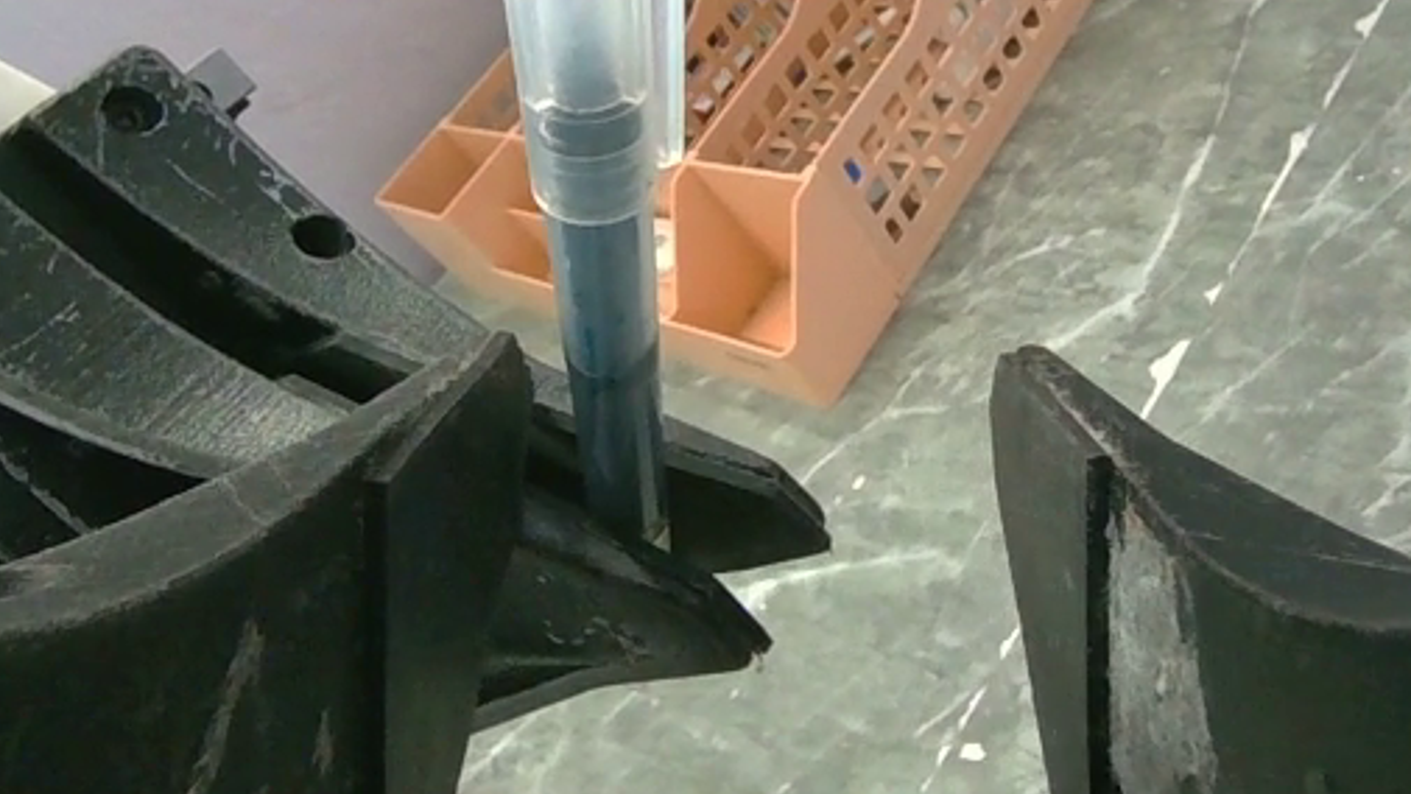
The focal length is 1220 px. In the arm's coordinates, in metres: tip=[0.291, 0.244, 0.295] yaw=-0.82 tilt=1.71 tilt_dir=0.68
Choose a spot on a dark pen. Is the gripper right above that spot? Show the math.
Dark pen: at (599, 283)
Where the gripper would land: below the image
Offset right in the image ~ 0.003 m
Offset up in the image ~ -0.018 m, ignoring height (the point only appears above the landing spot because of the viewpoint)
Image right, in the arm's axes = (cos(yaw), sin(yaw)) = (cos(-0.82), sin(-0.82)) = (0.682, -0.731)
Image up, in the arm's axes = (-sin(yaw), cos(yaw)) = (0.731, 0.682)
Move = offset right * image right + offset up * image up = 0.003 * (0.682, -0.731) + (-0.018) * (0.731, 0.682) = (-0.011, -0.014) m
Target = tip + move = (0.291, 0.244) + (-0.011, -0.014) = (0.280, 0.230) m
Length of the move = sqrt((-0.011)**2 + (-0.014)**2) = 0.018 m
Lined up (within 0.02 m)? 0.018 < 0.02, so yes
